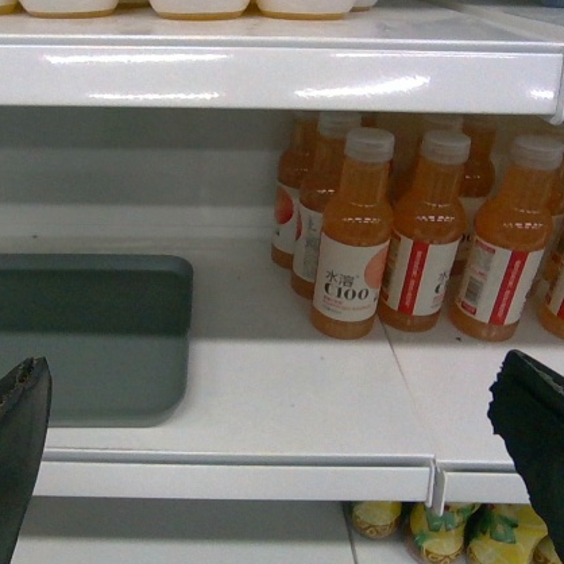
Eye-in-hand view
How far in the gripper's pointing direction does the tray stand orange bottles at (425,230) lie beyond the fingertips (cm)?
35.6
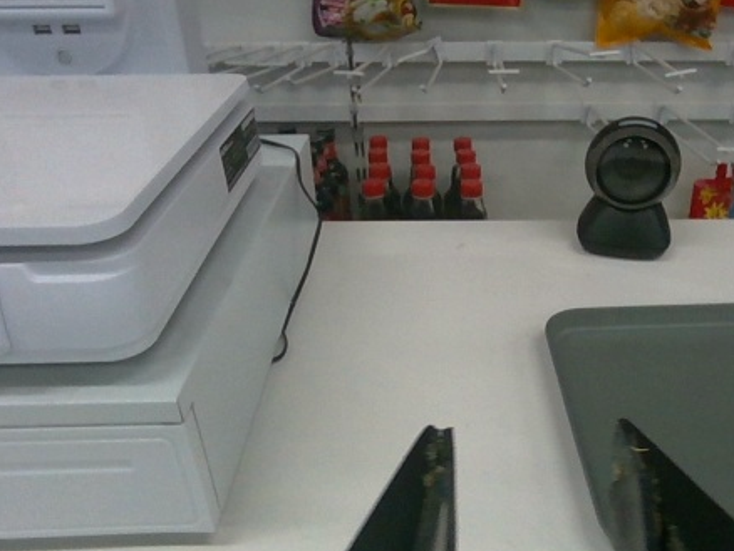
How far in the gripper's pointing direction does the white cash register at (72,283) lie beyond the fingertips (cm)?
18.7
